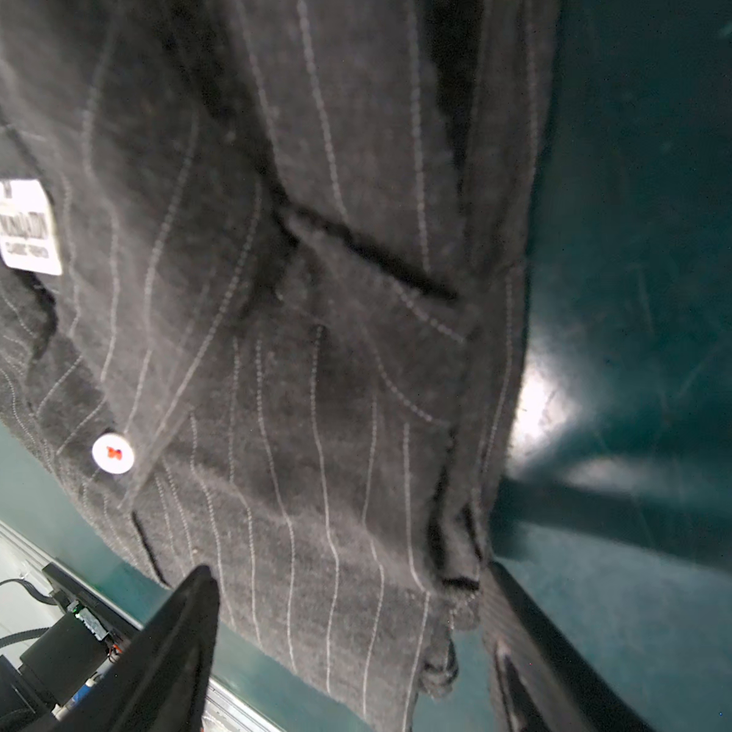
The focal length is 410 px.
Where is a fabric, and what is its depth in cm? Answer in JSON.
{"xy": [276, 318], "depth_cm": 8.4}
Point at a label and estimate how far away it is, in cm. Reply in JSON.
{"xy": [24, 222], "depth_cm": 10.1}
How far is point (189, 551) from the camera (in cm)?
13.1
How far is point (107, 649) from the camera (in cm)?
42.1
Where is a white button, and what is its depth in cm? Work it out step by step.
Location: (114, 455)
Endpoints: (100, 436), (126, 472)
Size in pixels = √((126 − 100)² + (472 − 436)²) = 44 px
Physical size ≈ 1.4 cm
Depth = focal length × physical size ÷ size in pixels = 410 × 1.4 ÷ 44 = 13.0 cm
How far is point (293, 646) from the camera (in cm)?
12.4
